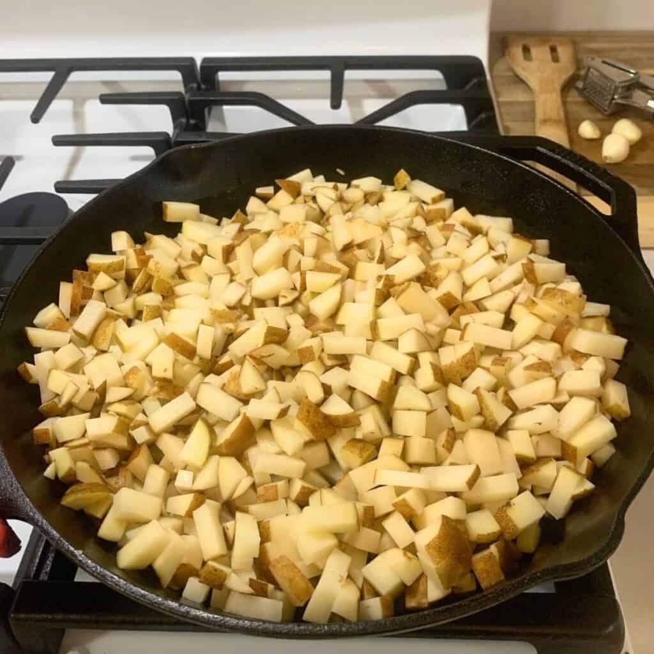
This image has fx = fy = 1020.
The skillet handle at (578, 175) appears at a camera distance of 70 cm.
For the surface at (426, 272) versus the wooden spatula, closer to the camera is the surface at (426, 272).
From the skillet handle at (578, 175) to the wooden spatula at (545, 82) it is 23 cm.
Along the optical axis, the surface at (221, 23) lies beyond the surface at (297, 295) by 19 cm.
